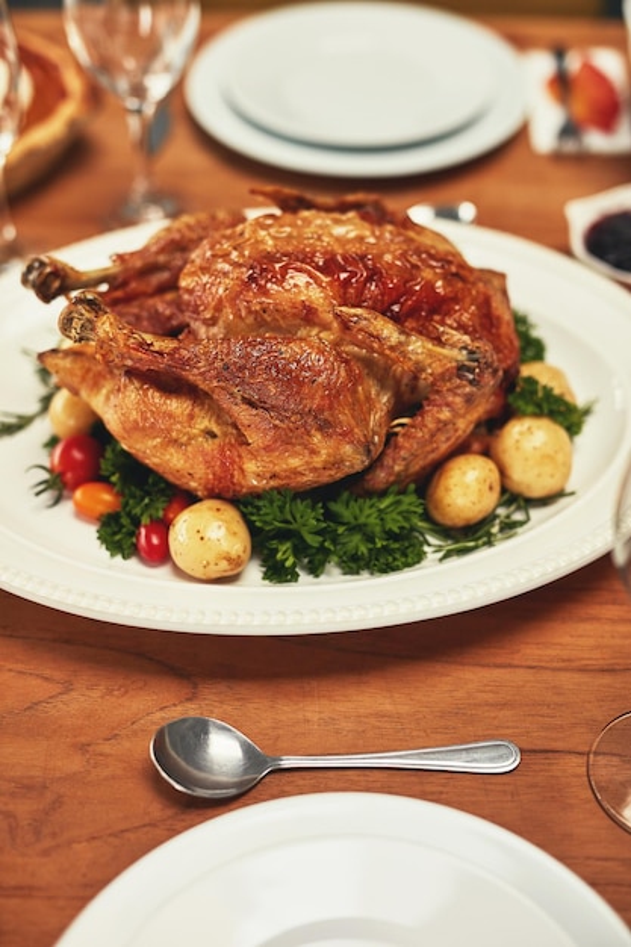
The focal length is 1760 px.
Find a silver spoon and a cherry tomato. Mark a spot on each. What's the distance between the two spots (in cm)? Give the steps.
Silver spoon: at (244, 763), depth ~ 88.3 cm
Cherry tomato: at (76, 460), depth ~ 102.2 cm
Difference in the image plane ~ 18.4 cm
Depth difference = 102.2 - 88.3 = 13.9 cm
Straight-line distance = sqrt(difference in the image plane**2 + depth difference**2) = sqrt(18.4**2 + 13.9**2) = 23.1 cm
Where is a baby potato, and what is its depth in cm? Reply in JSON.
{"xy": [209, 540], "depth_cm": 94.6}
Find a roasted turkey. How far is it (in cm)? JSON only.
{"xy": [286, 348], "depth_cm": 94.8}
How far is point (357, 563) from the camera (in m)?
0.96
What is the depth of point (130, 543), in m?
0.98
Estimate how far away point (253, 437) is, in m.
0.95
